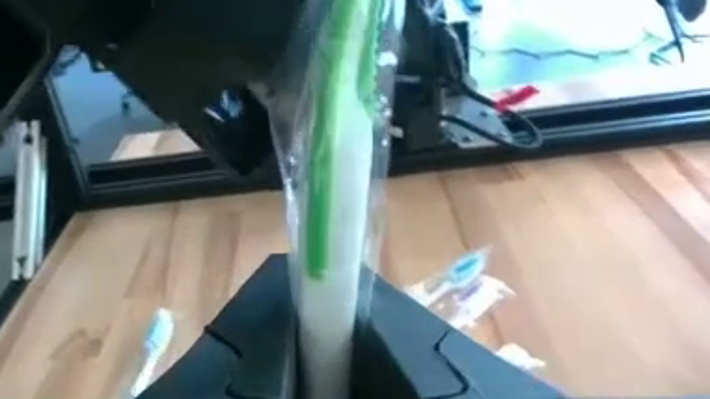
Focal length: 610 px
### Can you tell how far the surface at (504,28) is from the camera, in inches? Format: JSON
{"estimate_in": 141.9}

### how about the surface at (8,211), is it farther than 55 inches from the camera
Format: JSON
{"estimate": false}

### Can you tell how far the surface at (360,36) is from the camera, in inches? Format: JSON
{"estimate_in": 2.9}

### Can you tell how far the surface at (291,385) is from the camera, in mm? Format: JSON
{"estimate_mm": 73}

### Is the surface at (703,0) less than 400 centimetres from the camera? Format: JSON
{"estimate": true}

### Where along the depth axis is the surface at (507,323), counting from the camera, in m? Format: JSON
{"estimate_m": 0.418}

